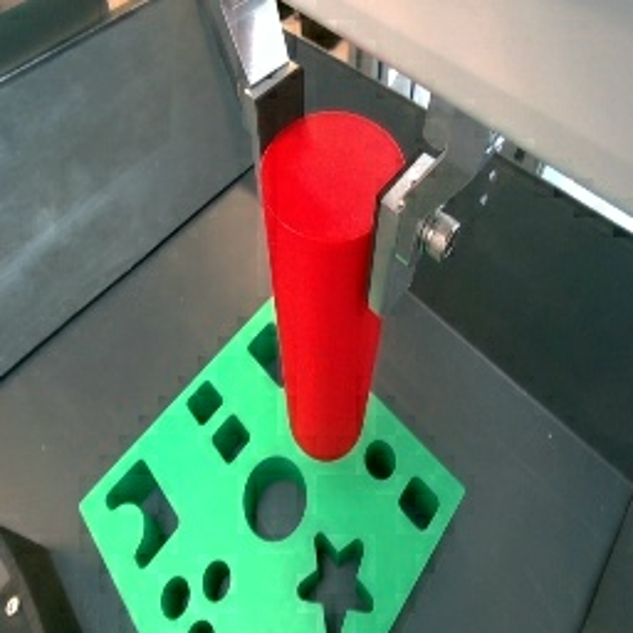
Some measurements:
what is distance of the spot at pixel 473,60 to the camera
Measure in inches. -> 2.7 in
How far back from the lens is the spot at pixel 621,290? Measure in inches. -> 11.7 in
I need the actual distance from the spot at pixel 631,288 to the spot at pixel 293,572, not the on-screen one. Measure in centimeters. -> 30.3 cm
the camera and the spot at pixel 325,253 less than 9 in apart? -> Yes
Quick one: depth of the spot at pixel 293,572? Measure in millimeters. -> 288 mm
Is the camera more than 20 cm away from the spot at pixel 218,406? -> Yes
